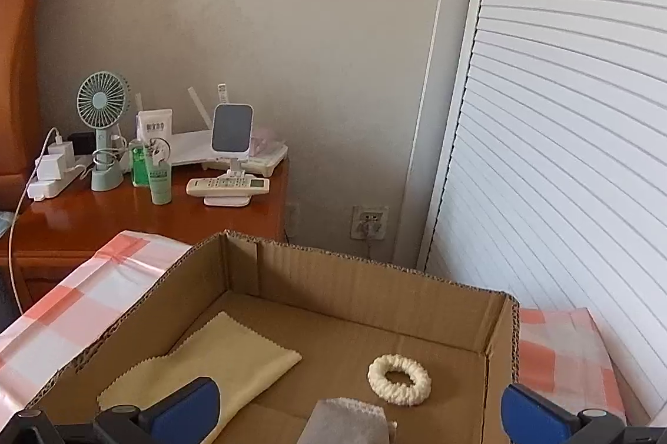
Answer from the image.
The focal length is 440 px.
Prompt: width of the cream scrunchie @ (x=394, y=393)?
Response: 4.4 cm

